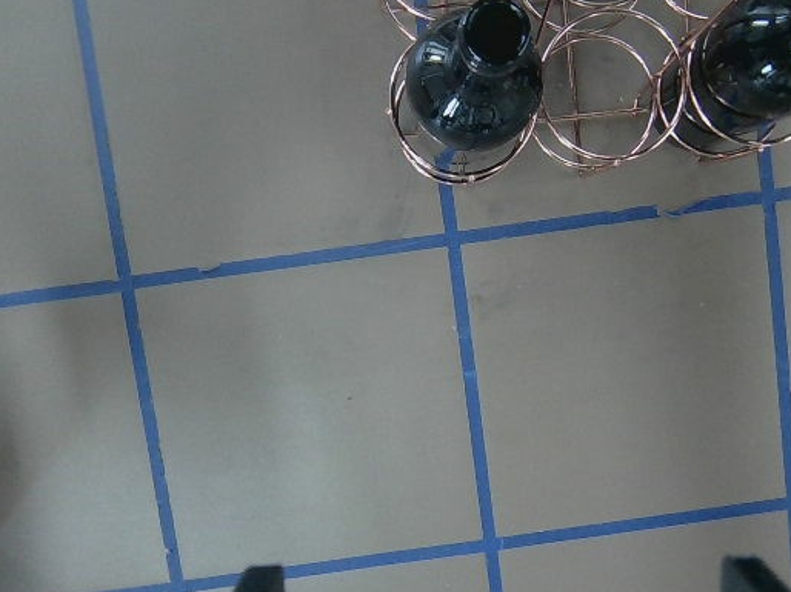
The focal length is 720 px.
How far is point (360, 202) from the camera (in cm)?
52.9
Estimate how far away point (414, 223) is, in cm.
53.1
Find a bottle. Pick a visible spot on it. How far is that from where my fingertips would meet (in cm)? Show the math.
Where the fingertips would meet: pixel (497, 571), depth ≈ 16.0 cm
Bottle: pixel (488, 36), depth ≈ 27.0 cm
Forward = object depth - fingertip depth = 27.0 - 16.0 = 11.0 cm
Right of the fingertips ≈ 0.5 cm
Down from the fingertips ≈ -16.3 cm
Total distance = √(forward² + right² + down²) = √(11.0² + 0.5² + (-16.3)²) = 19.7 cm
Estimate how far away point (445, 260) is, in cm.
53.4
